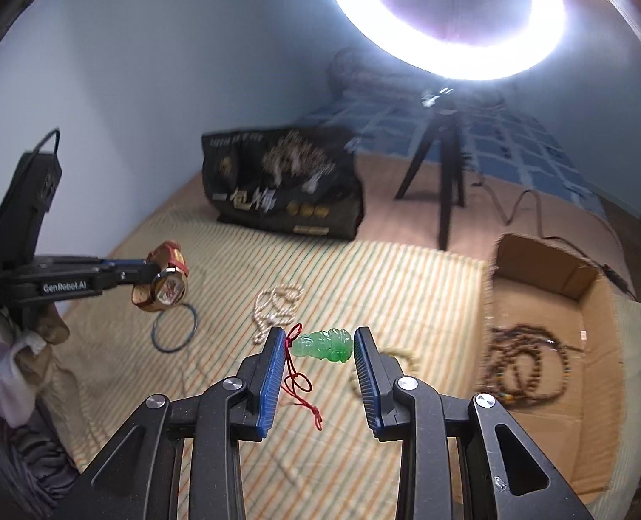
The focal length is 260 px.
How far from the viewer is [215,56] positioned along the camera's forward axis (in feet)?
1.557

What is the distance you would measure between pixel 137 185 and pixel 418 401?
59.5 centimetres

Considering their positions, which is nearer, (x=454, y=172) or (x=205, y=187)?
(x=454, y=172)

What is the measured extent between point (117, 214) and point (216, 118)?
1.143 ft

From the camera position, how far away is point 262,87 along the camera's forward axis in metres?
0.663

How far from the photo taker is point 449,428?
0.059m

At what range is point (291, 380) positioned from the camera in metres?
0.220

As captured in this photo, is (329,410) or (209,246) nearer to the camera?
(329,410)

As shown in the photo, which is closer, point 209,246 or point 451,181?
point 451,181

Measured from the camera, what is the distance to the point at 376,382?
2.99 inches

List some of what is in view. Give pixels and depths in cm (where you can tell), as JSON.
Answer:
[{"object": "cardboard box", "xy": [550, 274]}, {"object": "pearl necklace", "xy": [276, 307]}, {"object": "dark bead necklace", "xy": [525, 366]}, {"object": "green jade pendant", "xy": [325, 346], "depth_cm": 12.0}, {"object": "black tripod", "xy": [444, 184], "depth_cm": 28.9}, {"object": "ring light", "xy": [448, 31]}]

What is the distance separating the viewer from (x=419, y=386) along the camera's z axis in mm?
71

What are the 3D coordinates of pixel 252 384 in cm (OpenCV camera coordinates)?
(-2.2, 4.0, 7.5)

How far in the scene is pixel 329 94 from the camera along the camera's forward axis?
3.258 ft

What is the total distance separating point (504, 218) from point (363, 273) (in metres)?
0.262

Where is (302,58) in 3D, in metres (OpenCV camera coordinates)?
(-0.068, -0.750, 0.757)

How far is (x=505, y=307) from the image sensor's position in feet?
0.751

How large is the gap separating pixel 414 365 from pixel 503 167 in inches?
21.17
